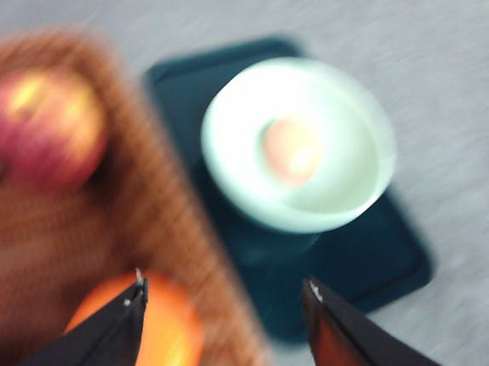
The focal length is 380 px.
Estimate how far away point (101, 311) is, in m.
0.10
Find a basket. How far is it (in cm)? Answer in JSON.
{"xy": [30, 249], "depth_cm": 26.4}
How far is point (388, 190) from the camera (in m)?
0.35
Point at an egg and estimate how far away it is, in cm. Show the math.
Pixel: (292, 143)
Edge pixels: (269, 126), (315, 171)
Size in the image = sqrt((315 - 269)^2 + (171 - 126)^2) = 64 px
True size ≈ 5.6 cm
Distance from the camera = focal length * true size / size in the image = 380 * 5.6 / 64 = 33.2 cm
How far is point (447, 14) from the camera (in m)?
0.46
